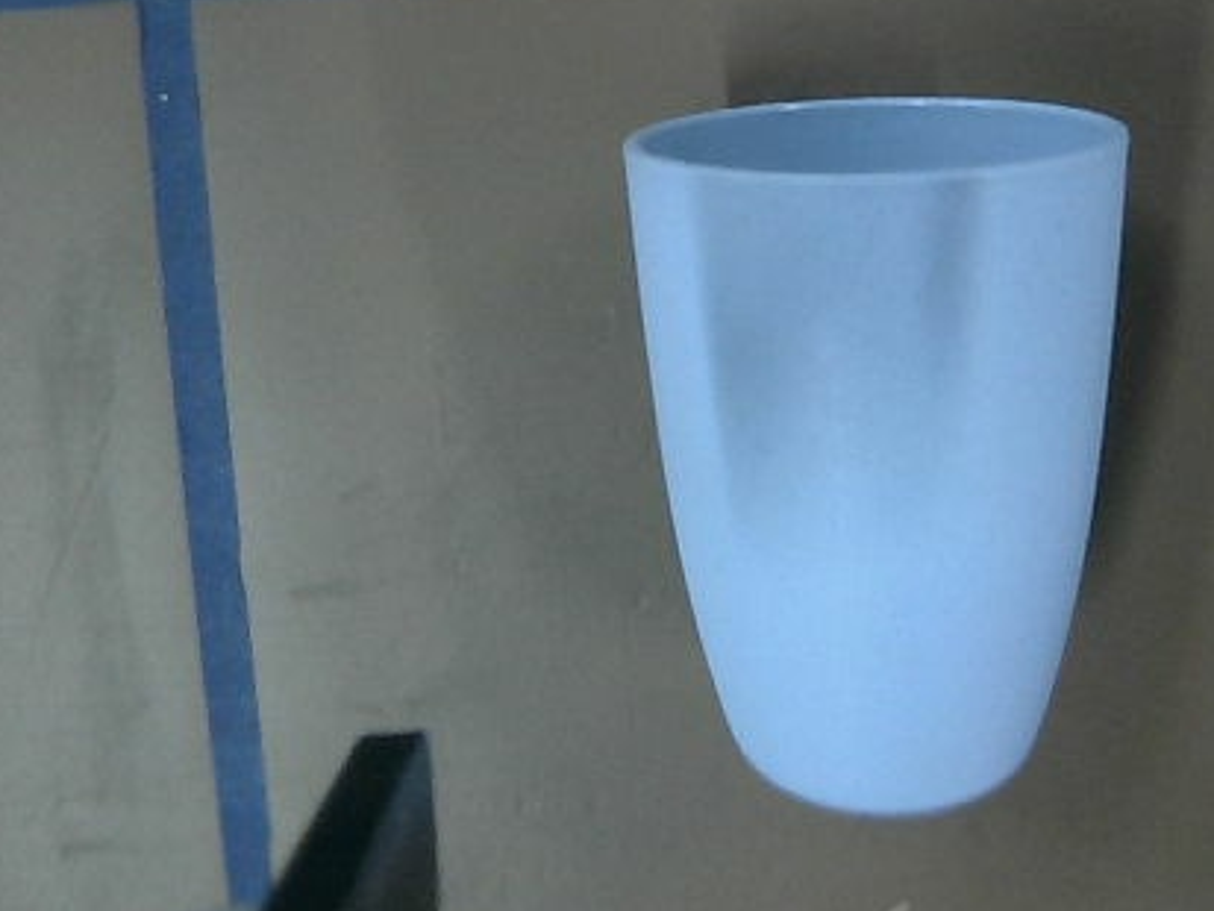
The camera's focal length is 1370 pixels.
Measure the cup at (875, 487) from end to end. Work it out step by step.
Physical size ≈ 12.1 cm
Opposite edges: (875, 101), (875, 812)
Apparent size = 812 - 101 = 711 px
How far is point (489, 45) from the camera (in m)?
0.25
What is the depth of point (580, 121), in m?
0.25
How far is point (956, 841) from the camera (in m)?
0.28
